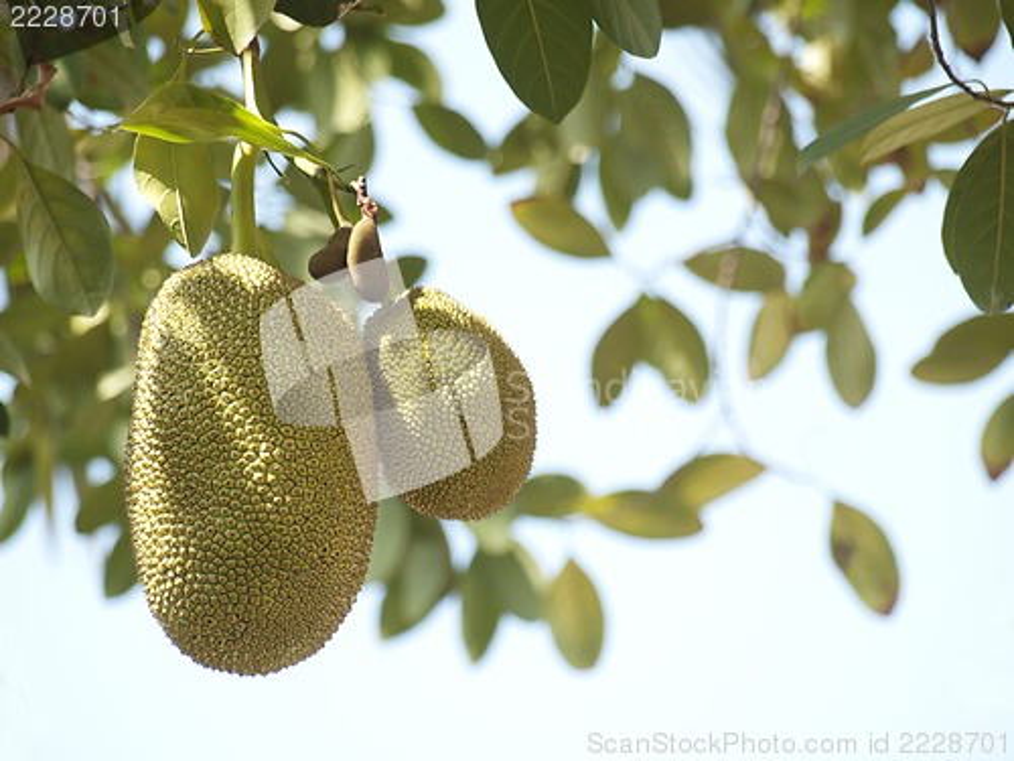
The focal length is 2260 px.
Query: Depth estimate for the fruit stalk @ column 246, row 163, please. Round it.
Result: 5 ft
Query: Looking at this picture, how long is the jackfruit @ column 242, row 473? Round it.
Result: 1 ft
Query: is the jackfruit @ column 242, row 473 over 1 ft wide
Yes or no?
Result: No
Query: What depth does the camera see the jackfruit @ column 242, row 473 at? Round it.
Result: 5 ft
